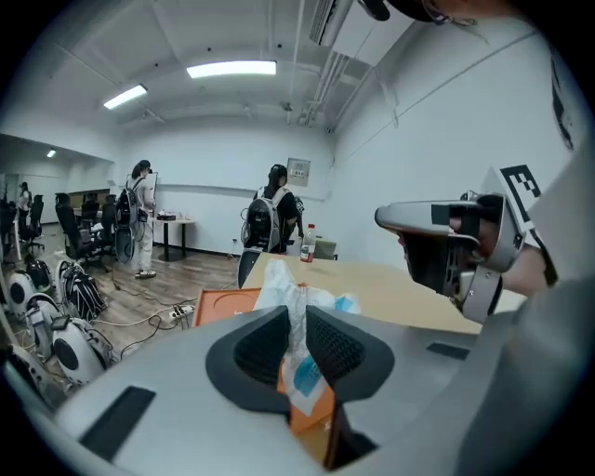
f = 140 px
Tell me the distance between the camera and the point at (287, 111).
1.88 m.
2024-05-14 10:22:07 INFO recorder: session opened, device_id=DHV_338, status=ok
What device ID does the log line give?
DHV_338
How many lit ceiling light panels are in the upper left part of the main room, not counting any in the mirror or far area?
There are two lit ceiling light panels.
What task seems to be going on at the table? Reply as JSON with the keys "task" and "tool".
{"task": "picking up or moving a crumpled plastic bag or wrapper", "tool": "hand-held gripper"}
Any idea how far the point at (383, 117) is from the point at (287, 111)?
1.55 m.
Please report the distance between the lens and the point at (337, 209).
2.23 m.
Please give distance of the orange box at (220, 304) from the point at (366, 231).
1.55 m.
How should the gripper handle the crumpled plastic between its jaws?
Grip gently and lift slowly, without tearing it.
